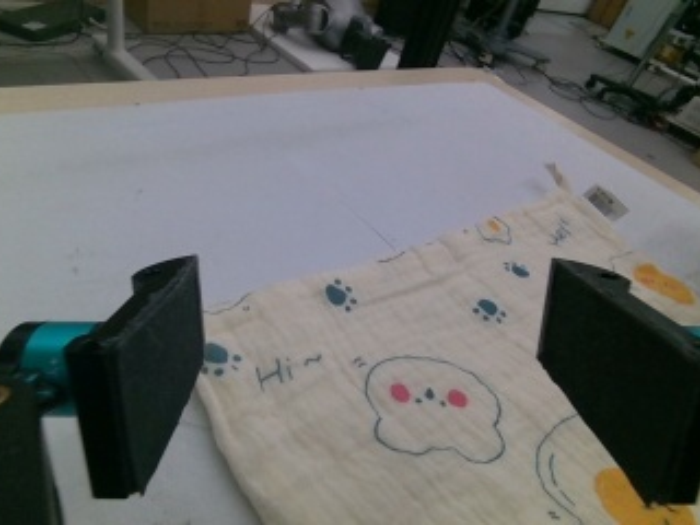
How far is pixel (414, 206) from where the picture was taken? 30.2 centimetres.
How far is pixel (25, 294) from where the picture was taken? 17.6 centimetres.
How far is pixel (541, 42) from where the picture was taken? 398.8 centimetres.
